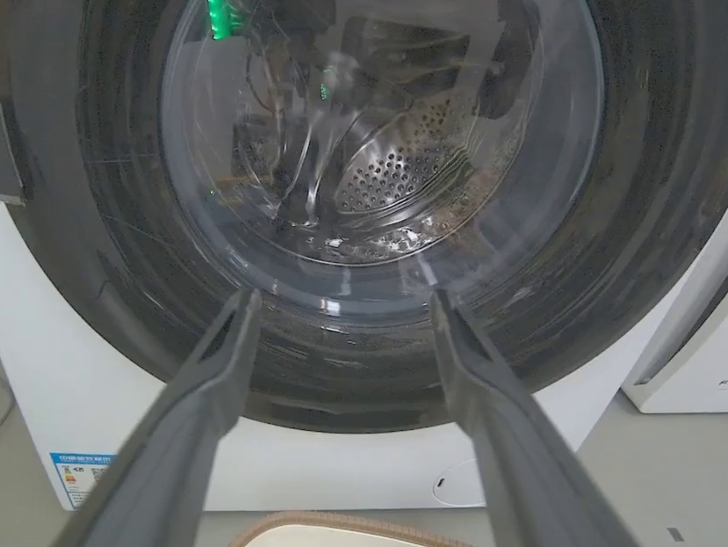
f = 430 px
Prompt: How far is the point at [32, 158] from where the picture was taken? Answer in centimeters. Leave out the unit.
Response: 24.7

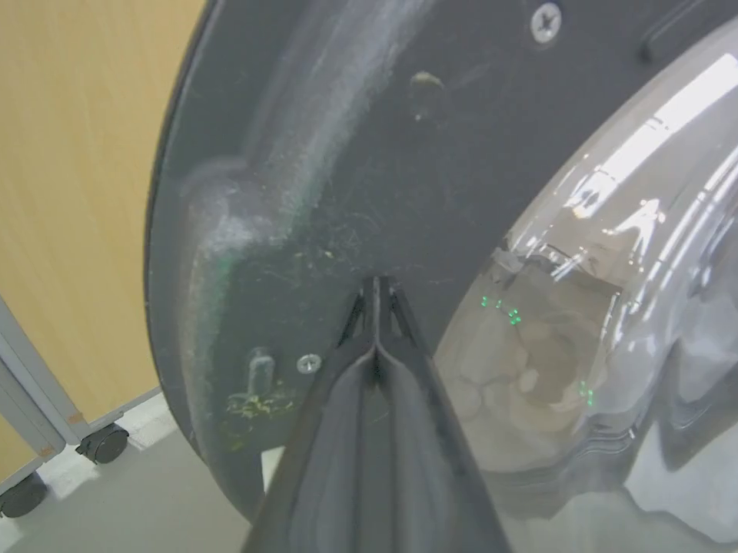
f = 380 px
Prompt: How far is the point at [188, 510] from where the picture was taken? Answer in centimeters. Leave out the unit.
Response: 57.6

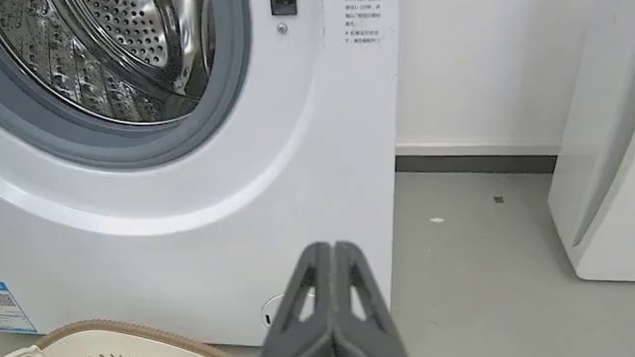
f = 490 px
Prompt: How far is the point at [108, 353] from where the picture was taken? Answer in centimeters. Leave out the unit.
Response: 59.3

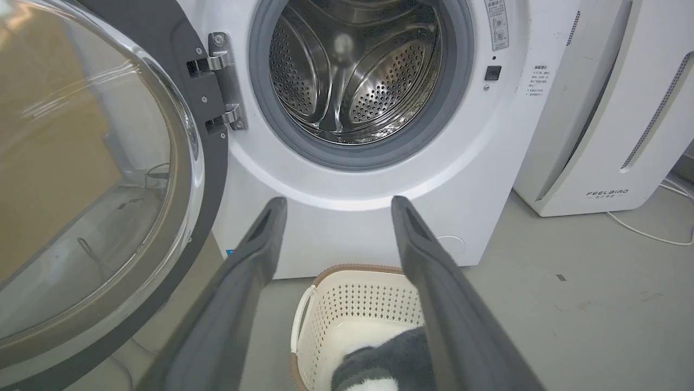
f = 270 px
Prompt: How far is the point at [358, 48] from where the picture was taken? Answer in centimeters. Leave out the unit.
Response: 70.7

